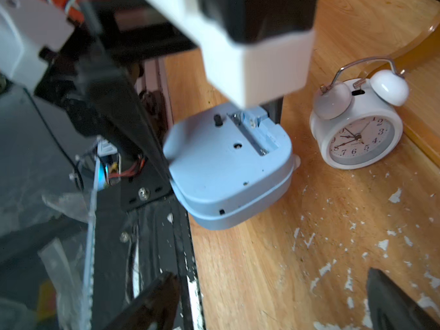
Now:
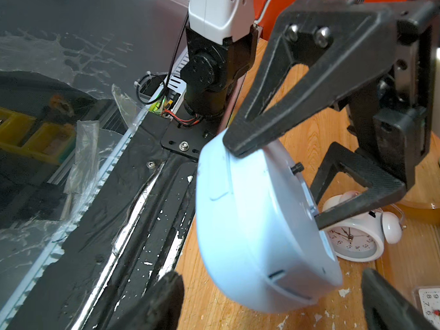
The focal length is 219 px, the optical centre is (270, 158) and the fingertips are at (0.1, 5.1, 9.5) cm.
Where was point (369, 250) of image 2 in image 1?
[388, 132]
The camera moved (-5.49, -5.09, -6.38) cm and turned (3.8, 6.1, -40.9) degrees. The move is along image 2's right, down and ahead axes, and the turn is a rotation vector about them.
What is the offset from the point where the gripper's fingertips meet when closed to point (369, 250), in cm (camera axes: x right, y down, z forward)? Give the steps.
Same point in image 1: (388, 132)
Lens distortion: small, but non-square pixels can throw off triangulation
Depth by eye ≈ 30.0 cm
Right of the camera ≈ 13.6 cm
Down from the camera ≈ 11.8 cm
Offset = (right, down, depth) - fingertips = (13.6, 11.8, 30.0) - (0.1, 5.1, 9.5) = (13.5, 6.7, 20.5) cm
Between the fingers? no
